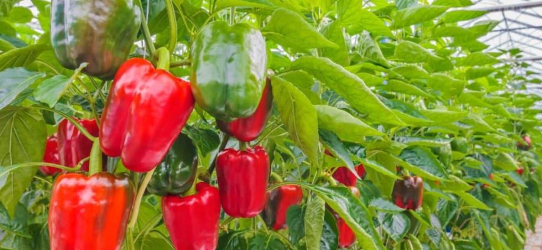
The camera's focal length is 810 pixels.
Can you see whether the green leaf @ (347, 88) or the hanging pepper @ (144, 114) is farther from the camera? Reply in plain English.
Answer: Of the green leaf @ (347, 88) and the hanging pepper @ (144, 114), the one sitting further away is the green leaf.
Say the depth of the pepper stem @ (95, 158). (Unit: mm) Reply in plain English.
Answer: From the lens, the pepper stem @ (95, 158) is about 824mm away.
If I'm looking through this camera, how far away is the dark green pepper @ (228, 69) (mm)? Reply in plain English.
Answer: From where the picture was taken, the dark green pepper @ (228, 69) is about 813mm away.
